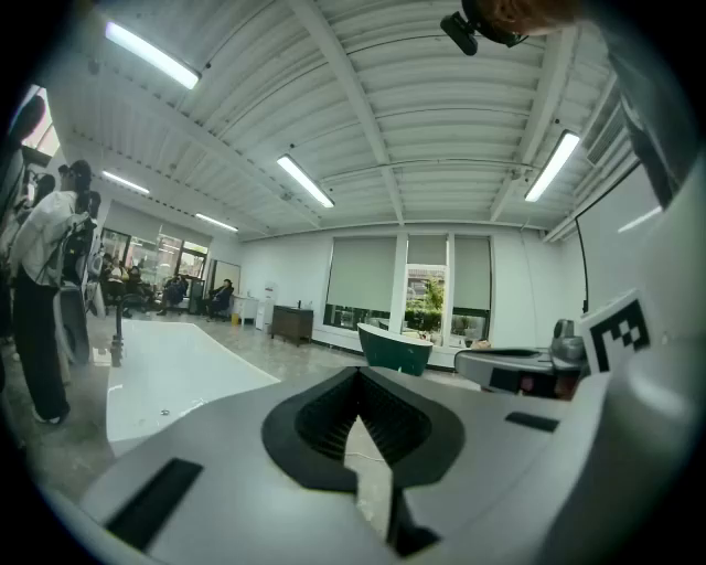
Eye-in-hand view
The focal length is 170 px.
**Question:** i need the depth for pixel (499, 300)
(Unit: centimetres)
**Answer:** 248.6cm

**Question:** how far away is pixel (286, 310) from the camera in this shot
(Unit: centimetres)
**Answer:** 341.5cm

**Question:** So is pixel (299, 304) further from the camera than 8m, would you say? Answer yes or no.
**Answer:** no

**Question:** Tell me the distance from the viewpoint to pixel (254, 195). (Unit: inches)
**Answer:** 116.7in

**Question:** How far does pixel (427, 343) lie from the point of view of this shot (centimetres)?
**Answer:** 237.7cm

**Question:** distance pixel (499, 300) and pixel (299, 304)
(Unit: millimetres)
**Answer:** 4200mm

